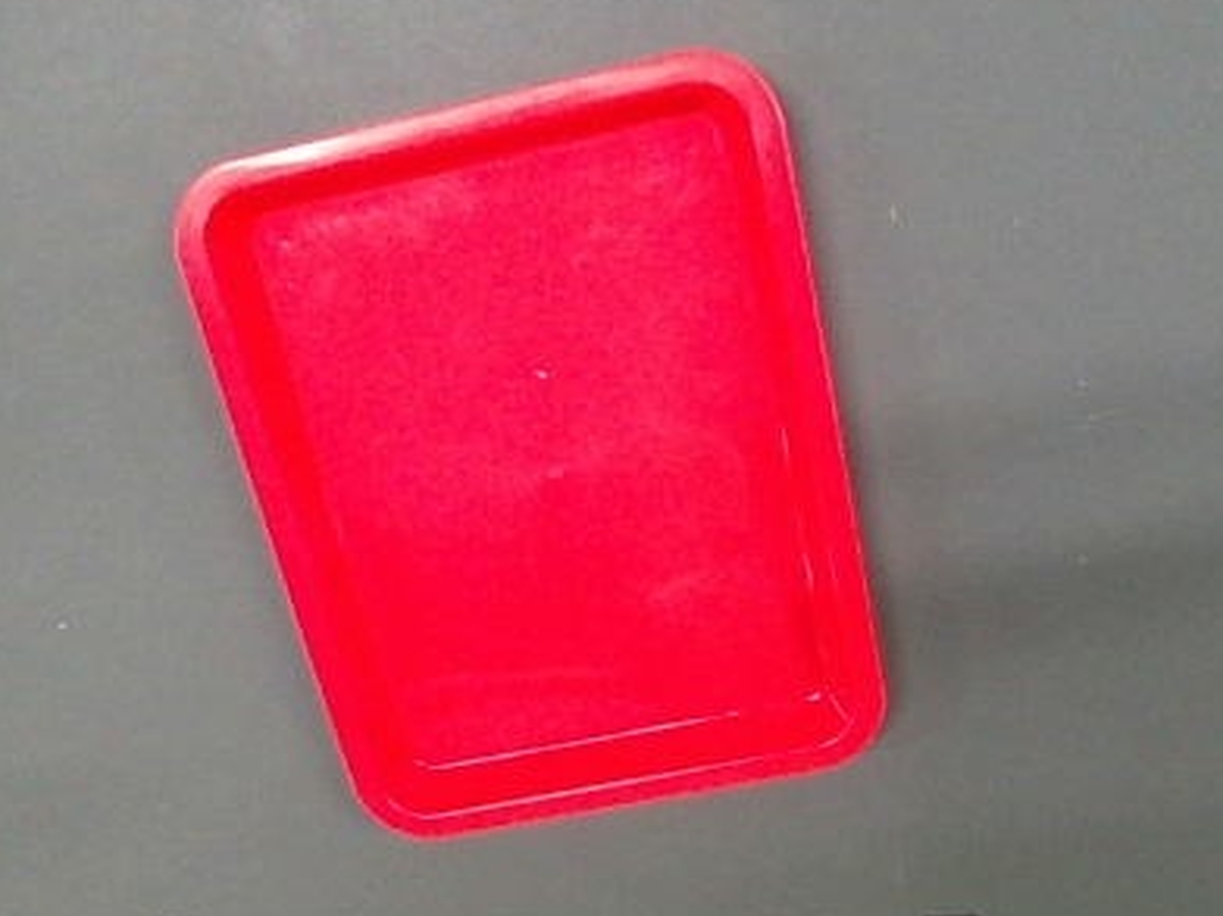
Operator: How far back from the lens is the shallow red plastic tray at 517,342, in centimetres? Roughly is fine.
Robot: Roughly 55 centimetres.
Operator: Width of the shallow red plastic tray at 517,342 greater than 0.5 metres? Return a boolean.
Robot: False
